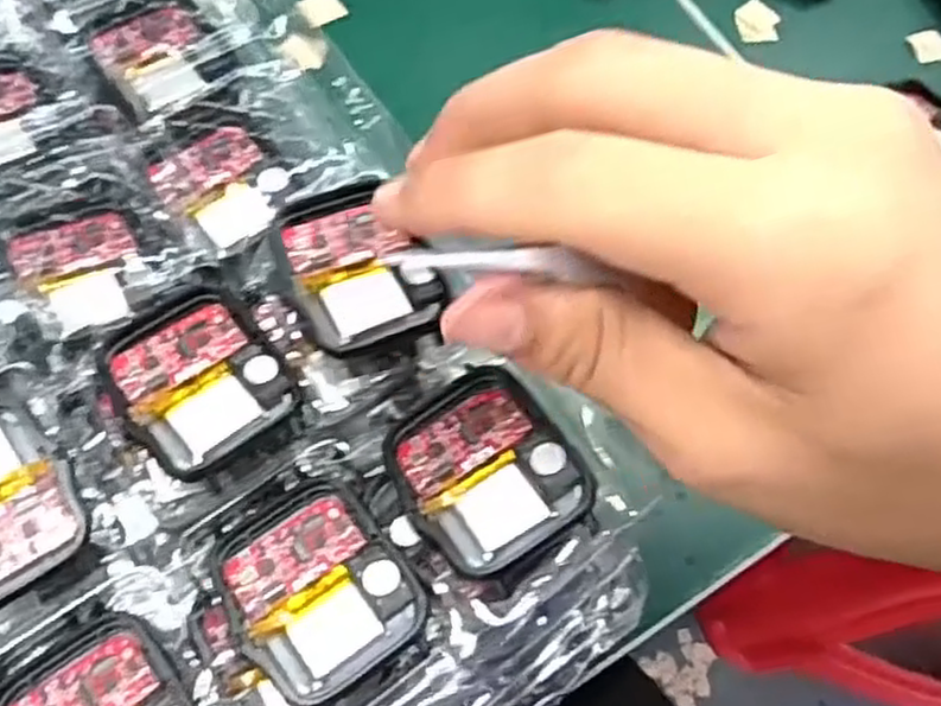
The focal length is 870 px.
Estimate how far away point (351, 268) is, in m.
0.211
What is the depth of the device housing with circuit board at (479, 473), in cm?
19.8
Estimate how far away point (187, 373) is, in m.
0.200
